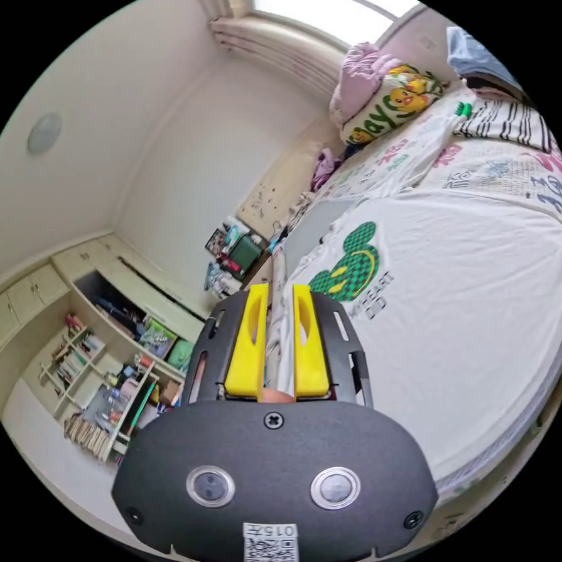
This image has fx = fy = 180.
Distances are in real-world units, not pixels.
Give me the direct distance from point x=220, y=149 to point x=132, y=316.
Between point x=220, y=149 and point x=132, y=316, the distance is 3.23 meters.
Give me the direct distance from point x=247, y=230 to point x=292, y=152.
Between point x=247, y=230 and point x=292, y=152, the distance is 1.52 meters.
Give me the direct distance from point x=279, y=165 to point x=282, y=216.
Between point x=279, y=165 and point x=282, y=216, the distance is 0.89 meters.
What is the depth value of point x=279, y=165?
Point x=279, y=165 sits 2.56 meters from the camera.
